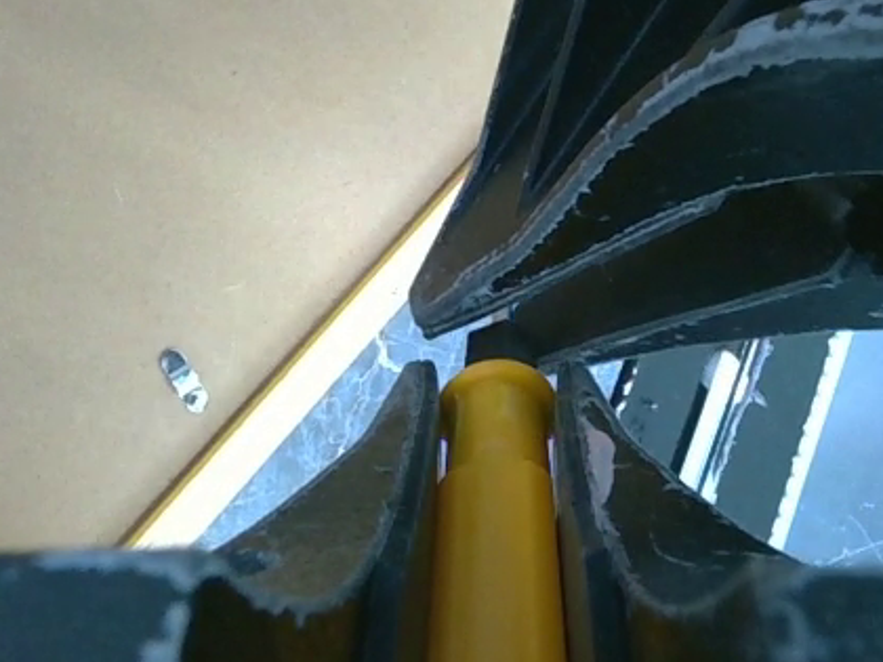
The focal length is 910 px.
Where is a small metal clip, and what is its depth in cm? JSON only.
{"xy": [173, 364], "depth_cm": 31.0}
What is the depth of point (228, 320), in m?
0.321
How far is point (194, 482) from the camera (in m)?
0.307
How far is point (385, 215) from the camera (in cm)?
35.3
